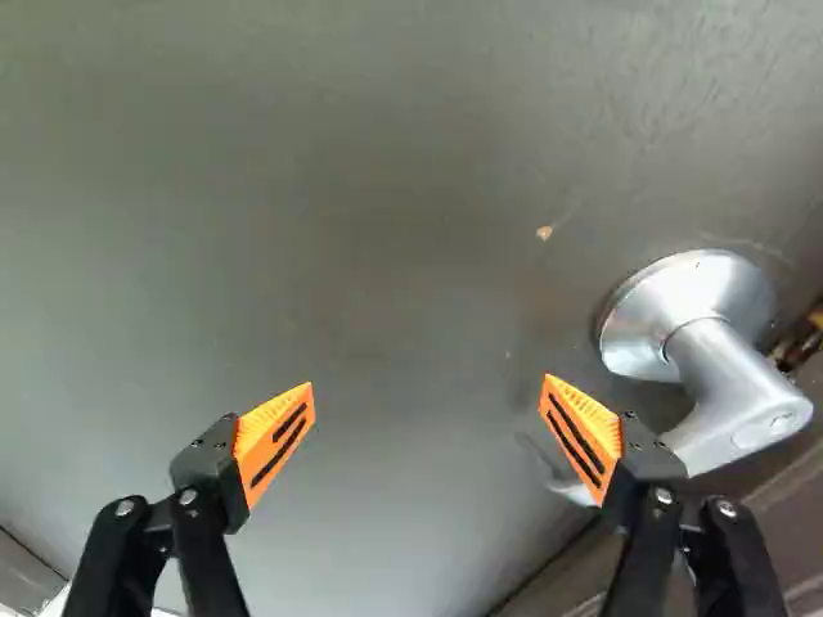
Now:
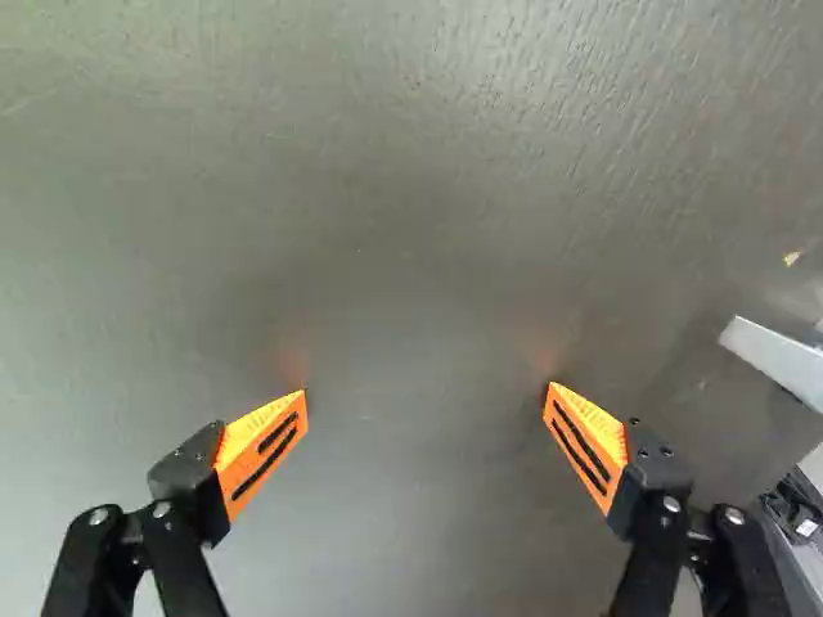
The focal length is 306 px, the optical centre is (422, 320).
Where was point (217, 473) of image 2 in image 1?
on the gripper
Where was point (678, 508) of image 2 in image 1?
on the gripper
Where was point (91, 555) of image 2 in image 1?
on the gripper
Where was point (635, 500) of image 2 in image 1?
on the gripper
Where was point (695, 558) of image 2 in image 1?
on the gripper
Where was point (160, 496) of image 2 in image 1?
on the gripper
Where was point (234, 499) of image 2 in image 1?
on the gripper
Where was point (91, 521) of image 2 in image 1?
on the gripper
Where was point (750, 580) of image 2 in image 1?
on the gripper
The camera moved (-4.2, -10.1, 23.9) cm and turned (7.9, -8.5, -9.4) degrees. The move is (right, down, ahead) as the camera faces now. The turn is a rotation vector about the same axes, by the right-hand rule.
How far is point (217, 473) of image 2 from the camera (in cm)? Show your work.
Match in image 1: it moves with the camera, so can't triangulate
Depth by eye ≈ 10.8 cm
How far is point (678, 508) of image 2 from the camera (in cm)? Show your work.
Match in image 1: it moves with the camera, so can't triangulate
Depth by eye ≈ 10.1 cm
